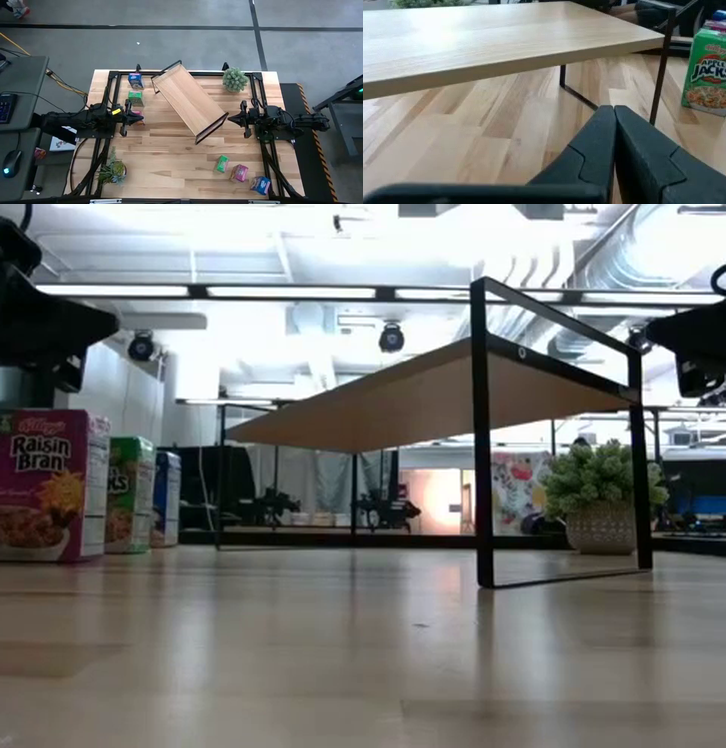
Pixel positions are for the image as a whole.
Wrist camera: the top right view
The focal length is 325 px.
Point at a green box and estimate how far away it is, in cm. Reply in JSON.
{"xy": [712, 70], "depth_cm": 49.8}
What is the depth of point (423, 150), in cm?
37.6
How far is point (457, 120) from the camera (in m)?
0.441
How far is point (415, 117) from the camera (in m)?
0.439
